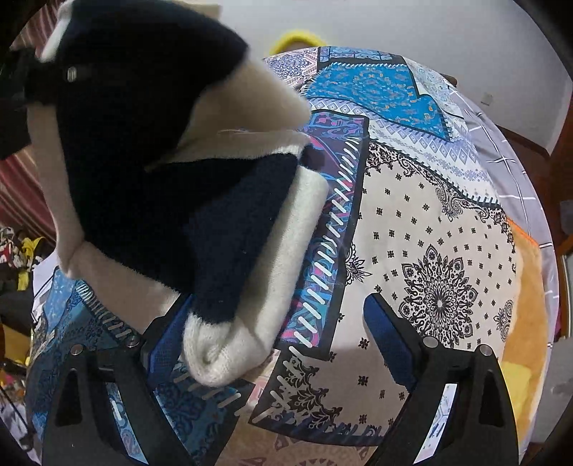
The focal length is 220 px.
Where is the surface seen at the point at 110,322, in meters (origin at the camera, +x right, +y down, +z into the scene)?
(-0.130, 0.065, 0.124)

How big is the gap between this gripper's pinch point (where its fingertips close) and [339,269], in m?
0.048

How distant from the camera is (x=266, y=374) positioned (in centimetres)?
10.9

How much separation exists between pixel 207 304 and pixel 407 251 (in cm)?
16.8

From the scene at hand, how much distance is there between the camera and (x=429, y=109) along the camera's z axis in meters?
0.272

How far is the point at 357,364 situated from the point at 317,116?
10.64 inches

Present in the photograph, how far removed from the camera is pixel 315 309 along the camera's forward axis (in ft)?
0.442

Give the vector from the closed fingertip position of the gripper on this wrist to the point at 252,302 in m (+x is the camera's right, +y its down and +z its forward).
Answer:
(-0.016, -0.001, -0.010)

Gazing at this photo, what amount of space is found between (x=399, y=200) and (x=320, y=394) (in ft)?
0.564

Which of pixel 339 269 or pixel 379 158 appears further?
pixel 379 158

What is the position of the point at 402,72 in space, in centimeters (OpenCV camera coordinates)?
(26.7, -35.8, 32.5)

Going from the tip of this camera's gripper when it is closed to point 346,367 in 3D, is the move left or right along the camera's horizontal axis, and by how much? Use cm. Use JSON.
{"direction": "right", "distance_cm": 3.7}

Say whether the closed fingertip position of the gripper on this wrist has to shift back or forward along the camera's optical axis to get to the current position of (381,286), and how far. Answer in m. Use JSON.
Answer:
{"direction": "forward", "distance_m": 0.021}

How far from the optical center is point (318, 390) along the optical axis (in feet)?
0.329

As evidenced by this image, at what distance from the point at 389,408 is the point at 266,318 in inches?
3.63

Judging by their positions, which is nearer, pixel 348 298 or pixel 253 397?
pixel 253 397

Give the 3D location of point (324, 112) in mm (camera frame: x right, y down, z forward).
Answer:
(58, -163, 251)

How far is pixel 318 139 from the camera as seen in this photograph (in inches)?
8.22

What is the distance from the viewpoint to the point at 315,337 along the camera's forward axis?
12.3 centimetres

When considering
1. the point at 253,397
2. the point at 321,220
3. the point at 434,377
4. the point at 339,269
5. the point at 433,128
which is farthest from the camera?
the point at 433,128

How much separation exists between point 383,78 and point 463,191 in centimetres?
31.9

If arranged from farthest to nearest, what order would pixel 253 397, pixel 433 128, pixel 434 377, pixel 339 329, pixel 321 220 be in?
1. pixel 433 128
2. pixel 321 220
3. pixel 339 329
4. pixel 253 397
5. pixel 434 377

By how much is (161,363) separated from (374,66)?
593mm

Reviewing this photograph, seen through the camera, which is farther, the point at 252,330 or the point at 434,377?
the point at 252,330

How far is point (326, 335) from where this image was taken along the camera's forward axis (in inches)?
4.81

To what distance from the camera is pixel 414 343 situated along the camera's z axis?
0.066m

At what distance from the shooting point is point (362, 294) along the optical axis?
13.8 centimetres
